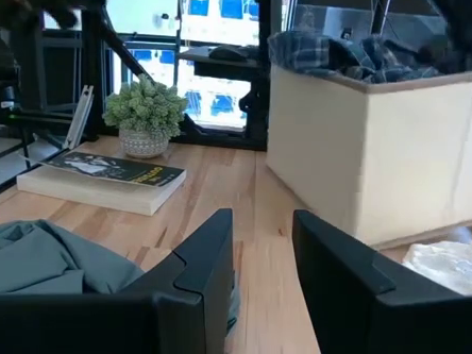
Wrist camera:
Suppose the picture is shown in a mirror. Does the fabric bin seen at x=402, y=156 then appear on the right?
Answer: No
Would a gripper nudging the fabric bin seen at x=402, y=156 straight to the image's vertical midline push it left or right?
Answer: Left
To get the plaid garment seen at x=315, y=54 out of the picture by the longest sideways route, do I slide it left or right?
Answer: Left
